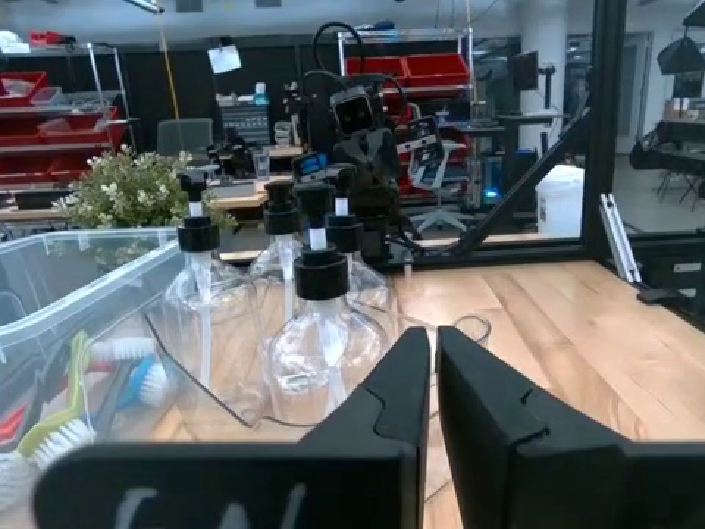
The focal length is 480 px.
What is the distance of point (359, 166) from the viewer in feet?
1.75

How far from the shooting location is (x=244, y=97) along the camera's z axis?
5095mm

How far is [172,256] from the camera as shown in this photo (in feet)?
1.38

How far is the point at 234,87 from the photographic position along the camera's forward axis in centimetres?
508.4

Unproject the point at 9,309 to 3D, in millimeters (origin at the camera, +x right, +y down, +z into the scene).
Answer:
(-332, 44, 486)

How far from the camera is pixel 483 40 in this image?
4784mm

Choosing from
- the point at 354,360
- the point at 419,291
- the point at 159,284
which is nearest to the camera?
the point at 354,360

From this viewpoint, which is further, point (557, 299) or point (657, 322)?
point (557, 299)

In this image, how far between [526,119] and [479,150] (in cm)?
53.3

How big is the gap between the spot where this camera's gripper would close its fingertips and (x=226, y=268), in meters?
0.31

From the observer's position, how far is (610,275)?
0.68m

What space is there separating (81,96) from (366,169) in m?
5.51

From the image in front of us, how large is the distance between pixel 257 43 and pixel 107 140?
6.040 feet

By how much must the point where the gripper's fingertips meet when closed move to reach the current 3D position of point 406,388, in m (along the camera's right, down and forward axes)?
(-0.011, -0.001, -0.035)

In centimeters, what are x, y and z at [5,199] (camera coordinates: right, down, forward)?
(-167.6, -31.6, 243.4)

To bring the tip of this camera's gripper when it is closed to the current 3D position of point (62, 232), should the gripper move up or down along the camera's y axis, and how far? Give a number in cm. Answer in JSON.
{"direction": "up", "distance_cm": 5.3}

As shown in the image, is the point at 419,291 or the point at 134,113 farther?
the point at 134,113

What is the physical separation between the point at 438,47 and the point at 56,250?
5121 mm

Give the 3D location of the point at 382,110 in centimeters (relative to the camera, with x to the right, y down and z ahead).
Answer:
(3.9, -19.1, 59.4)

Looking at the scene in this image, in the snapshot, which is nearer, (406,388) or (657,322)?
(406,388)

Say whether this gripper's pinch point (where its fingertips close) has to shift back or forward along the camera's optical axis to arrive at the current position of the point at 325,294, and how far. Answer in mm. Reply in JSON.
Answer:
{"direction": "forward", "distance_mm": 155}

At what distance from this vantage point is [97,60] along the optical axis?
4.94m

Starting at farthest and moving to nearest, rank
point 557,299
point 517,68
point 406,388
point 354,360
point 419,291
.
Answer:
1. point 517,68
2. point 419,291
3. point 557,299
4. point 354,360
5. point 406,388

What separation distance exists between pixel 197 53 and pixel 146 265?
5261mm

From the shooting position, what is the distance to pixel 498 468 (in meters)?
0.06

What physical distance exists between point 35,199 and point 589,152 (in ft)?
7.47

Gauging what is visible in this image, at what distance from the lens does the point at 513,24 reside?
15.552 feet
